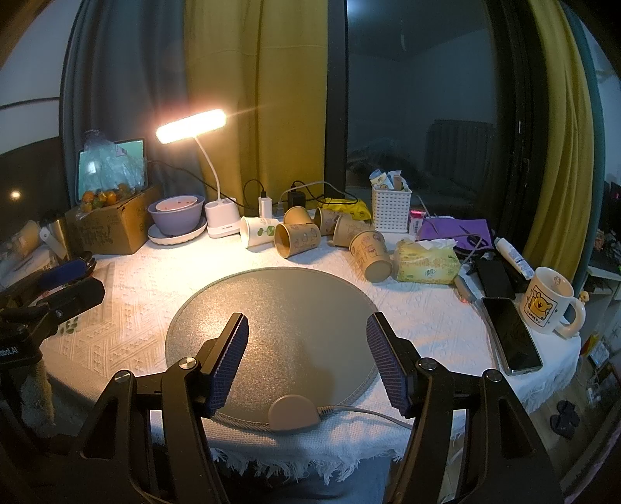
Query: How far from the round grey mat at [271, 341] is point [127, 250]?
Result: 0.468 metres
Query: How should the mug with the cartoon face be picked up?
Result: Grip it gently by its handle or around its sides and keep it upright in case there is liquid inside.
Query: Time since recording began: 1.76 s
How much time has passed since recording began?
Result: 1.76 s have passed since recording began.
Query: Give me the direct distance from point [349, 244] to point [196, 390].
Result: 0.478 metres
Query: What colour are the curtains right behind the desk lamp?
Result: The curtains right behind the lamp are yellow.
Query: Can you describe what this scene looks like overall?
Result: A table with a pale cloth stands by a dark window with curtains, lit by a desk lamp. Around a round mat in the middle are household things such as paper cups, a bowl, a cardboard box, a phone and a mug. Black gripper fingers reach in from the bottom of the view.
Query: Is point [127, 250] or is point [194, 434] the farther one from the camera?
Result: Point [127, 250]
